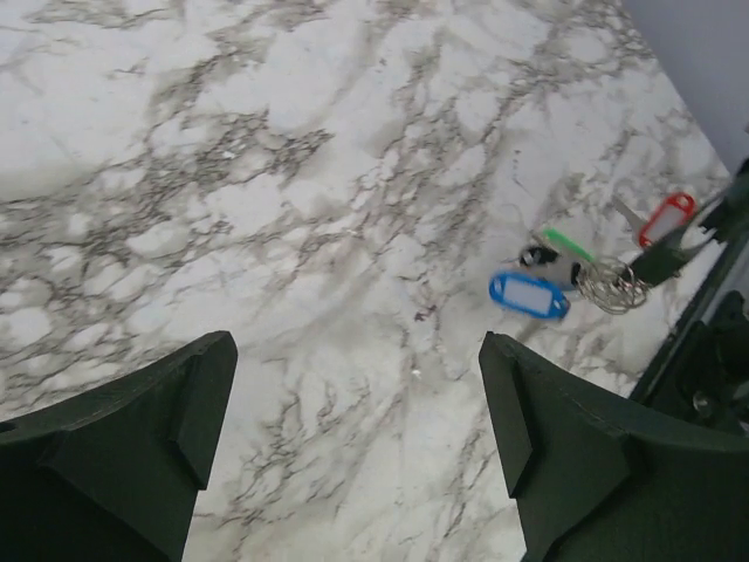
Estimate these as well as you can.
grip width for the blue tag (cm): 3
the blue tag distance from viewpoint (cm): 42
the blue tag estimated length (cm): 8
